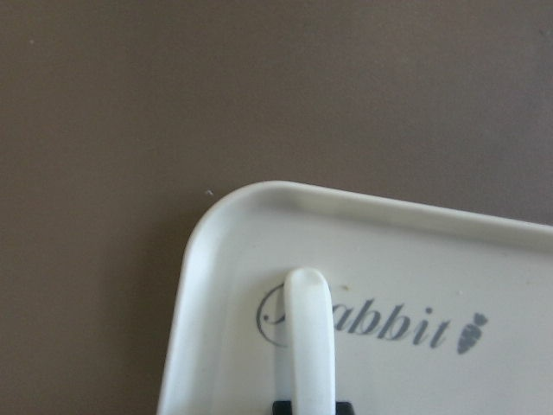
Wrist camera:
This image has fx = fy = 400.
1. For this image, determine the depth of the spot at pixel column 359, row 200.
About 0.149 meters
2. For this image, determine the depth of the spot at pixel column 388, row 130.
About 0.160 meters
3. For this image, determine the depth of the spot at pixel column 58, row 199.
About 0.163 meters
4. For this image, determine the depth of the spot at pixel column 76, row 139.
About 0.163 meters
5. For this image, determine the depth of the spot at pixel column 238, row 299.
About 0.156 meters
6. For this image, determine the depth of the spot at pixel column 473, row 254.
About 0.155 meters
